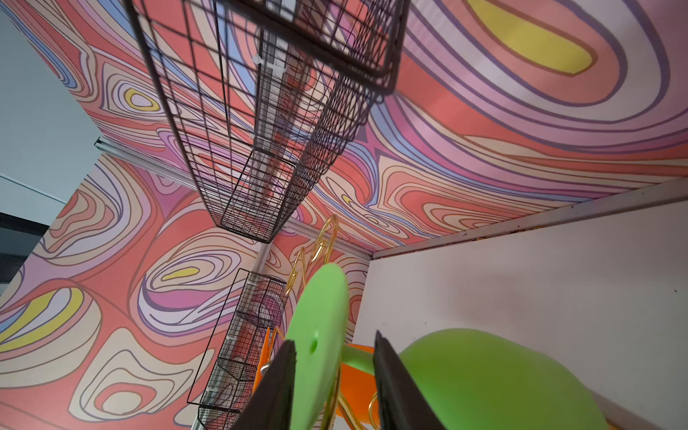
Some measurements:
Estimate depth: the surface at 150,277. 71.2 centimeters.
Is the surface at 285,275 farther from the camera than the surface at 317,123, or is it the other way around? The surface at 285,275.
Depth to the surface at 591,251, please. 31.2 centimeters.
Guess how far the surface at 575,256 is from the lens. 32.5 centimeters.
